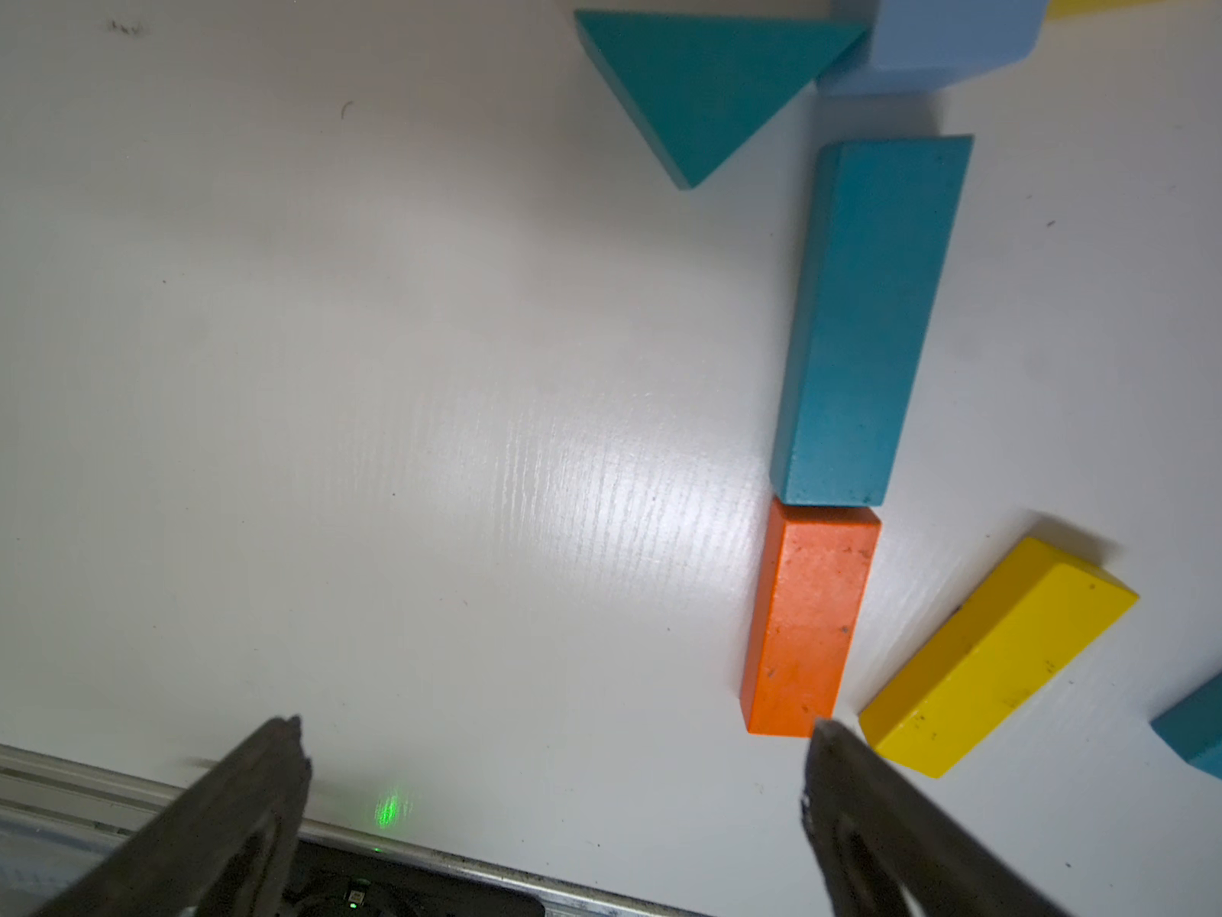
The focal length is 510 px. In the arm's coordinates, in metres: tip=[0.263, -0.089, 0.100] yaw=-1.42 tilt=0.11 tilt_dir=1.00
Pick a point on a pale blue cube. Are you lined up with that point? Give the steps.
Pale blue cube: pixel (933, 40)
Going straight down, the gripper lands at: (576, 503)
Gap right in the image ≈ 0.069 m
Gap up in the image ≈ 0.114 m
Image right, in the arm's axes = (cos(yaw), sin(yaw)) = (cos(-1.42), sin(-1.42)) = (0.150, -0.989)
Image up, in the arm's axes = (-sin(yaw), cos(yaw)) = (0.989, 0.150)
Move = gap right × image right + gap up × image up = 0.069 × (0.150, -0.989) + 0.114 × (0.989, 0.150) = (0.123, -0.051) m
Goal = tip + move = (0.263, -0.089) + (0.123, -0.051) = (0.386, -0.140) m
Distance to move = √(0.123² + (-0.051)²) = 0.133 m
Lined up (within 0.02 m)? 0.133 ≥ 0.02, so no
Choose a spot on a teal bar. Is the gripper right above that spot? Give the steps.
Teal bar: pixel (861, 319)
Going straight down, the gripper lands at: (576, 503)
Gap right in the image ≈ 0.074 m
Gap up in the image ≈ 0.063 m
Image right, in the arm's axes = (cos(yaw), sin(yaw)) = (cos(-1.42), sin(-1.42)) = (0.150, -0.989)
Image up, in the arm's axes = (-sin(yaw), cos(yaw)) = (0.989, 0.150)
Move = gap right × image right + gap up × image up = 0.074 × (0.150, -0.989) + 0.063 × (0.989, 0.150) = (0.073, -0.064) m
Goal = tip + move = (0.263, -0.089) + (0.073, -0.064) = (0.336, -0.153) m
Distance to move = √(0.073² + (-0.064)²) = 0.097 m
Lined up (within 0.02 m)? 0.097 ≥ 0.02, so no
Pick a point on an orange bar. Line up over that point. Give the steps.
Orange bar: pixel (809, 618)
Going straight down, the gripper lands at: (576, 503)
Gap right in the image ≈ 0.079 m
Gap up in the image ≈ -0.029 m
Image right, in the arm's axes = (cos(yaw), sin(yaw)) = (cos(-1.42), sin(-1.42)) = (0.150, -0.989)
Image up, in the arm's axes = (-sin(yaw), cos(yaw)) = (0.989, 0.150)
Move = gap right × image right + gap up × image up = 0.079 × (0.150, -0.989) + (-0.029) × (0.989, 0.150) = (-0.017, -0.082) m
Goal = tip + move = (0.263, -0.089) + (-0.017, -0.082) = (0.246, -0.171) m
Distance to move = √((-0.017)² + (-0.082)²) = 0.084 m
Lined up before the move (within 0.02 m)? 0.084 ≥ 0.02, so no
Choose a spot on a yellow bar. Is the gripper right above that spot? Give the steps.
Yellow bar: pixel (997, 652)
Going straight down, the gripper lands at: (576, 503)
Gap right in the image ≈ 0.141 m
Gap up in the image ≈ -0.039 m
Image right, in the arm's axes = (cos(yaw), sin(yaw)) = (cos(-1.42), sin(-1.42)) = (0.150, -0.989)
Image up, in the arm's axes = (-sin(yaw), cos(yaw)) = (0.989, 0.150)
Move = gap right × image right + gap up × image up = 0.141 × (0.150, -0.989) + (-0.039) × (0.989, 0.150) = (-0.017, -0.145) m
Goal = tip + move = (0.263, -0.089) + (-0.017, -0.145) = (0.246, -0.234) m
Distance to move = √((-0.017)² + (-0.145)²) = 0.146 m
Lined up (within 0.02 m)? 0.146 ≥ 0.02, so no
